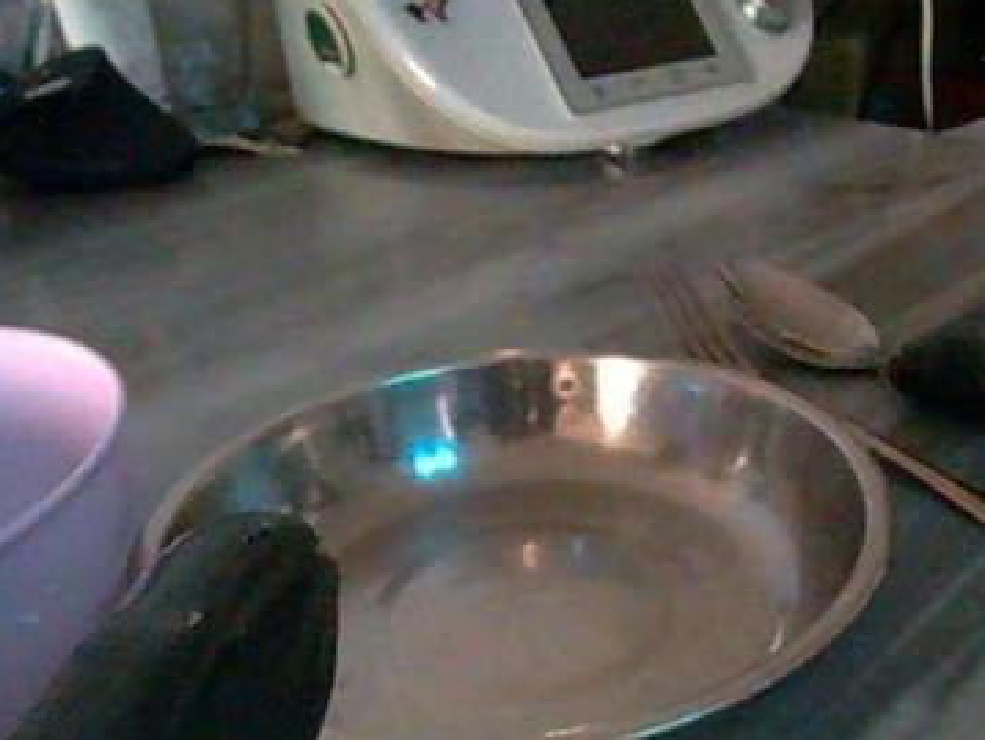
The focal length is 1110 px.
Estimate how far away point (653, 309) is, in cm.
41.2
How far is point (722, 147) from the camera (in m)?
0.61
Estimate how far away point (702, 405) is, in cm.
29.1
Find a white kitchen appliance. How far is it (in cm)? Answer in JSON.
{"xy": [460, 15], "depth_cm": 53.8}
